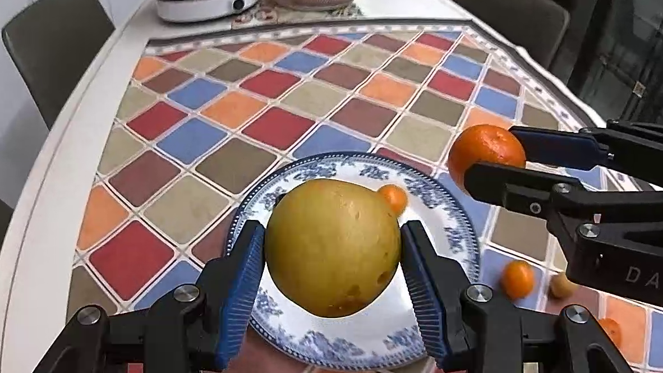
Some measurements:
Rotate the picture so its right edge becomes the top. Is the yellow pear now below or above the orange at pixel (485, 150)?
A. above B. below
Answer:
B
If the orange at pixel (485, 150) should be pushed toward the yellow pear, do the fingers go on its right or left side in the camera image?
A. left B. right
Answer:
B
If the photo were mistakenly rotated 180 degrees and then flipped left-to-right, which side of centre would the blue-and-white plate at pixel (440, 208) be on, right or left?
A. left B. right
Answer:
B
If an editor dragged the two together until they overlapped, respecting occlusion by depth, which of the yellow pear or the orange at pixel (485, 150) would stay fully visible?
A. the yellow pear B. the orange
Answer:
A
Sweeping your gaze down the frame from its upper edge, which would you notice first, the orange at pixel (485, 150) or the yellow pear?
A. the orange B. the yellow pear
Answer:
A
